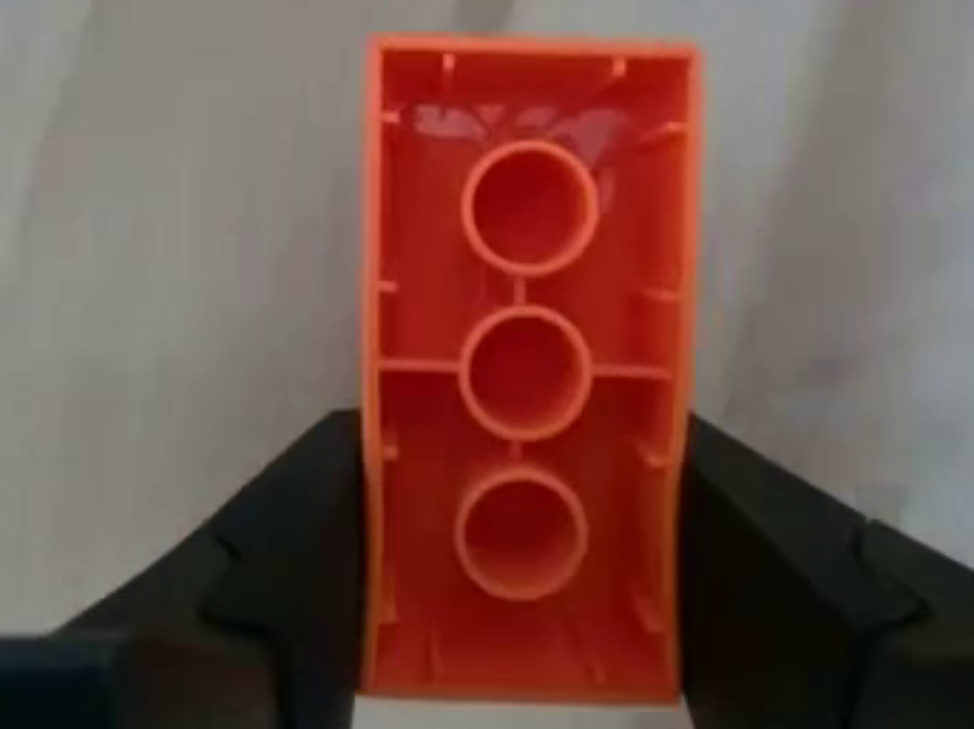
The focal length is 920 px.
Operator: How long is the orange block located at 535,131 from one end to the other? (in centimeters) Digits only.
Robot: 6.4
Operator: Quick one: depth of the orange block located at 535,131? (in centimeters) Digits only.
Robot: 9.3
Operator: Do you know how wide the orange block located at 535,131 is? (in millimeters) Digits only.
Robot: 31
